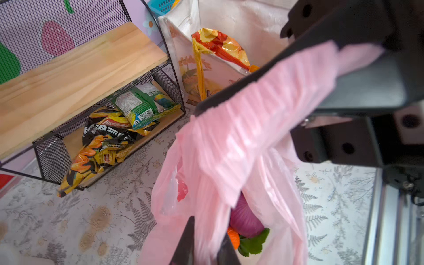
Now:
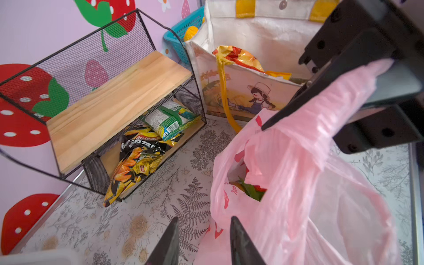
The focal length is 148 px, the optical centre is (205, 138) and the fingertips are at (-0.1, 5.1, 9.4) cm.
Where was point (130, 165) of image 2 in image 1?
[89, 154]
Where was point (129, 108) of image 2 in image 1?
[88, 89]
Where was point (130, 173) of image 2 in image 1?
[89, 163]
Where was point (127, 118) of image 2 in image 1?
[84, 102]
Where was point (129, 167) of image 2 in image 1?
[87, 157]
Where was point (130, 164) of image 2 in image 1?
[89, 154]
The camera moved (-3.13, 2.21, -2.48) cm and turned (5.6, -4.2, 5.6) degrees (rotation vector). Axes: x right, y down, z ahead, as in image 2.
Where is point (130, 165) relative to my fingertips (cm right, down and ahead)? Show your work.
In image 1: (89, 154)
Lens distortion: small
Corrected for the turn = (89, 154) rotated by (-5.6, 4.2, -5.6) degrees = (106, 178)
Parallax in x = 106 - 130 = -24 px
Pixels from centre = 106 - 205 = -99 px
Depth = (focal length * move right - pixels from centre * move ahead) / parallax = (148 * (-3.13) - (-99) * (-2.48)) / (-24) = (-463.24 - 245.52) / (-24) = -708.76 / (-24) = 29.5 cm
Right of the camera ~ -15.0 cm
Down from the camera ~ 4.8 cm
From the fingertips = (right, down, depth) - fingertips = (-15.0, 4.8, 29.5) - (-0.1, 5.1, 9.4) = (-14.9, -0.3, 20.1) cm
Between the fingers? no
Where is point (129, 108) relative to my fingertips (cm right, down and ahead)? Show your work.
In image 1: (88, 89)
Lens distortion: small
Corrected for the turn = (88, 89) rotated by (-5.6, 4.2, -5.6) degrees = (104, 117)
Parallax in x = 104 - 129 = -25 px
Pixels from centre = 104 - 205 = -101 px
Depth = (focal length * move right - pixels from centre * move ahead) / parallax = (148 * (-3.13) - (-101) * (-2.48)) / (-25) = (-463.24 - 250.48) / (-25) = -713.72 / (-25) = 28.5 cm
Right of the camera ~ -14.7 cm
Down from the camera ~ -5.6 cm
From the fingertips = (right, down, depth) - fingertips = (-14.7, -5.6, 28.5) - (-0.1, 5.1, 9.4) = (-14.6, -10.7, 19.1) cm
Between the fingers? no
